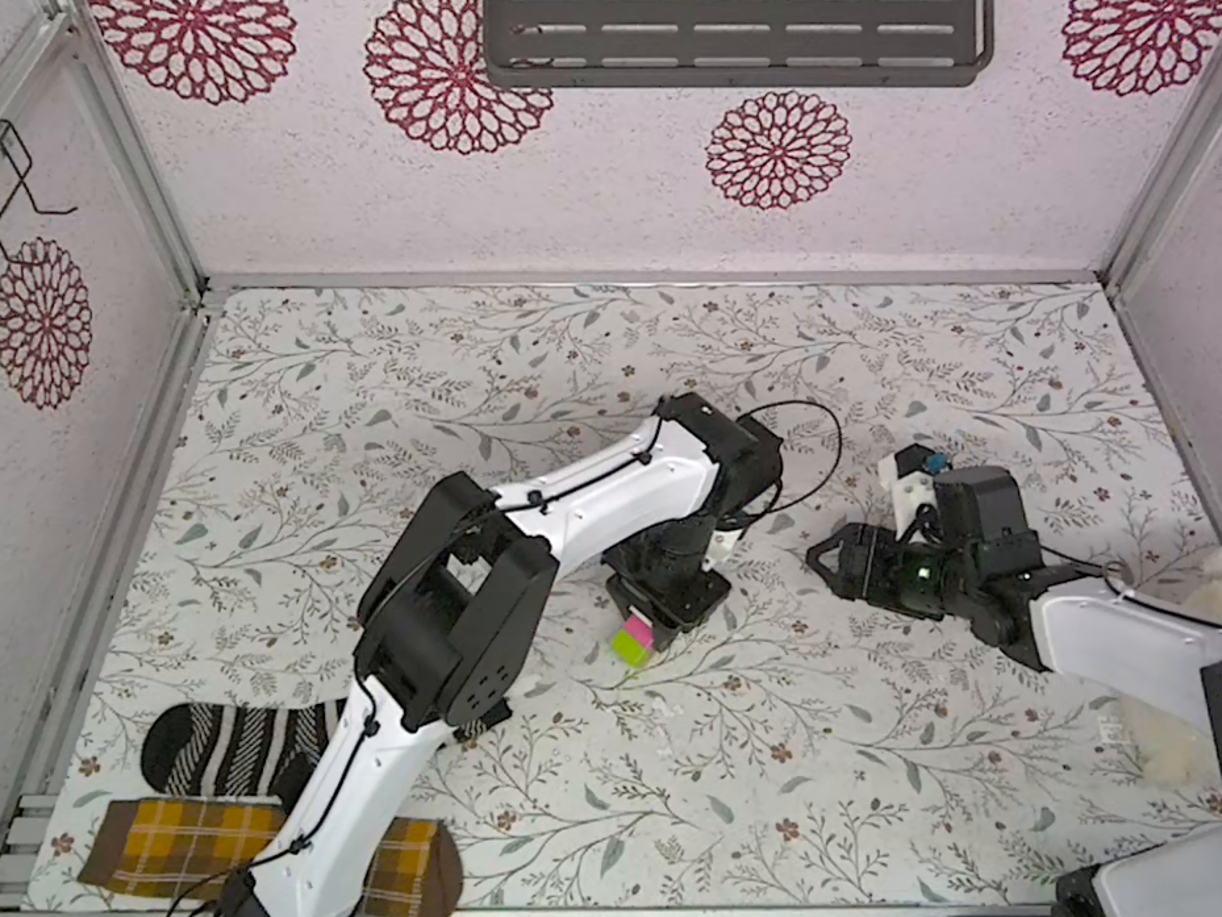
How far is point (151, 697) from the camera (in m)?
0.90
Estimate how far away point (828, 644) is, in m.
0.94
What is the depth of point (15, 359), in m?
0.93
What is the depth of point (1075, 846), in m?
0.82
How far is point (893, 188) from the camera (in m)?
1.20
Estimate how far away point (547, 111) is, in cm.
110.3
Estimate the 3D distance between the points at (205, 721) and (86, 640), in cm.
18.0
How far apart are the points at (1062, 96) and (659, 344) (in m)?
0.53
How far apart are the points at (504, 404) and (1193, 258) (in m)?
0.82
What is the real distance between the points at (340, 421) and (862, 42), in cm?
68.5
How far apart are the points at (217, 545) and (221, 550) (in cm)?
0.7
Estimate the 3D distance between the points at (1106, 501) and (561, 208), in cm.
69.7
